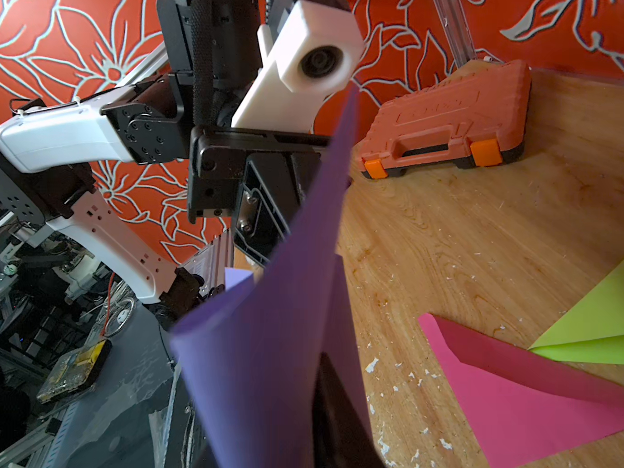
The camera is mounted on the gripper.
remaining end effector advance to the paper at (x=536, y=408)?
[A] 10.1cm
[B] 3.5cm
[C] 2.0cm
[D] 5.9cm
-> [A]
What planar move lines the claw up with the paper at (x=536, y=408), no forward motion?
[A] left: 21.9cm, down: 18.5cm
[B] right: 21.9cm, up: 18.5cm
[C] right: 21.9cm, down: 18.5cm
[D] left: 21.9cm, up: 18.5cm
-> [C]
